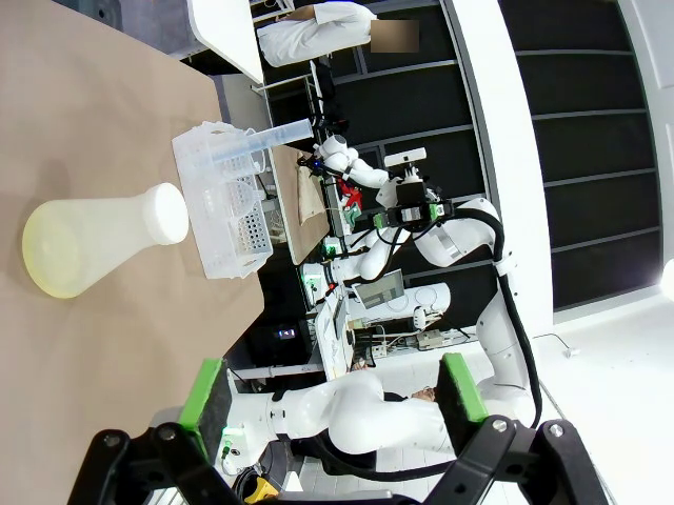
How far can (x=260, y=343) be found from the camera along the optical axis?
9.144 feet

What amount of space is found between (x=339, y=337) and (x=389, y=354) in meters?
2.516

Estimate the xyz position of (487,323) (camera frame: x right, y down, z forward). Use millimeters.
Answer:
(330, 140, 780)

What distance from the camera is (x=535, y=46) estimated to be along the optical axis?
145.88 inches

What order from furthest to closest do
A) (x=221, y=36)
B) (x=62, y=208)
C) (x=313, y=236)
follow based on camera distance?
1. (x=313, y=236)
2. (x=221, y=36)
3. (x=62, y=208)

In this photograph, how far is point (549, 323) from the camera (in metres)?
4.333

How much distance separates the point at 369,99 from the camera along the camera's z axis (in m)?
4.413

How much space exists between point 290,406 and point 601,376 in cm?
379.7

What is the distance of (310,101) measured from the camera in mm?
3957

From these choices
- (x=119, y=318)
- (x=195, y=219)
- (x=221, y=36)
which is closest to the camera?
(x=119, y=318)

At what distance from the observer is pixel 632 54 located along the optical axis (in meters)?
3.458

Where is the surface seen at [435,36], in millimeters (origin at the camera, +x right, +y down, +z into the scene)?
(1254, -2807, 4118)

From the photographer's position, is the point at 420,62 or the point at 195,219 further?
the point at 420,62

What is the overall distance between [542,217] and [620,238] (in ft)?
4.461

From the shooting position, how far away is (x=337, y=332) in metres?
2.271

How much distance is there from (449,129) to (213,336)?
170.41 inches

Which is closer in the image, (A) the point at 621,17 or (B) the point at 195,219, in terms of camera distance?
(B) the point at 195,219

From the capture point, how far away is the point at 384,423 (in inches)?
27.08

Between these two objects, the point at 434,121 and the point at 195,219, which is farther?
the point at 434,121

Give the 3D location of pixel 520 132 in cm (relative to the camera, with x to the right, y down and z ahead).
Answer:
(215.6, -148.5, 392.0)

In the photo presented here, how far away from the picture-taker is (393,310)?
3.247m

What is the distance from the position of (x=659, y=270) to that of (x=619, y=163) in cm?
175.4

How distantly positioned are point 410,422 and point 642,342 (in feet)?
14.168
